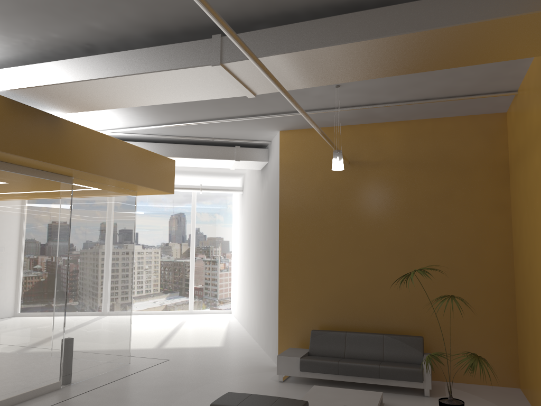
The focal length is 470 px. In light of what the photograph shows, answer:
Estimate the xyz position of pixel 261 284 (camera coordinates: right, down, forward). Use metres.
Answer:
(-0.21, 1.87, 10.78)

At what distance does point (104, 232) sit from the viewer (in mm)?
8257

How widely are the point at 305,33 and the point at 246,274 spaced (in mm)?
9336

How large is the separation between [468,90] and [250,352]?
6637 millimetres

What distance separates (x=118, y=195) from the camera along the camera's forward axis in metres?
8.65

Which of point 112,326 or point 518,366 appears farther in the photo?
point 112,326

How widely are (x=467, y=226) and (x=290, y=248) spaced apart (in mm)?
3148

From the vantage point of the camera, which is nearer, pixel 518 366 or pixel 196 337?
pixel 518 366

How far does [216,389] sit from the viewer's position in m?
7.20

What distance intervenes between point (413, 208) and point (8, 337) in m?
6.59

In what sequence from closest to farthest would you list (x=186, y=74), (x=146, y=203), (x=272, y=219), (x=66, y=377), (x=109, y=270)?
(x=186, y=74), (x=66, y=377), (x=109, y=270), (x=272, y=219), (x=146, y=203)

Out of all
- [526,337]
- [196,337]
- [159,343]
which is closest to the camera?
[526,337]

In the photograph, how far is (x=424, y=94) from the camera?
279 inches

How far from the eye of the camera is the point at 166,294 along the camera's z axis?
53.4 ft

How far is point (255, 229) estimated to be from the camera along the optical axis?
38.6ft

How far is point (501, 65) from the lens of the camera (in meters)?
6.01

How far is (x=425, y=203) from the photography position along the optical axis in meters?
8.20

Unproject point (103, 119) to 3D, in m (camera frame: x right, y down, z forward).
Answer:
(-3.05, -1.53, 8.55)

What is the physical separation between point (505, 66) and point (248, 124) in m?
4.43

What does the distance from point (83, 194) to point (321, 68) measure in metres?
4.78

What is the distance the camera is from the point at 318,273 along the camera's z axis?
8.68m

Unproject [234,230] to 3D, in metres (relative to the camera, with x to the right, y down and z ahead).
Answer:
(-1.27, 0.98, 16.48)
